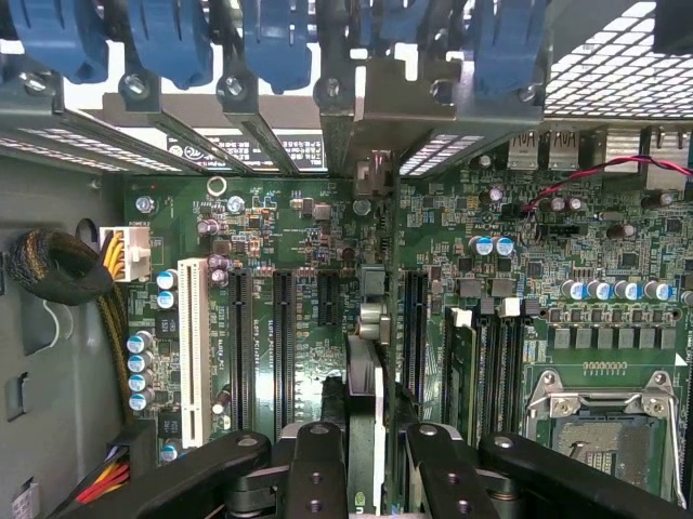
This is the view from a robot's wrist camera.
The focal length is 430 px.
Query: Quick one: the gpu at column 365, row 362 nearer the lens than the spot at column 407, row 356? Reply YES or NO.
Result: YES
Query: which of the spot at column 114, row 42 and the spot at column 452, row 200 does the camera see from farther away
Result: the spot at column 452, row 200
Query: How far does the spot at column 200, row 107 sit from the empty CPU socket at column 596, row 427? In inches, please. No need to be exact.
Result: 9 inches
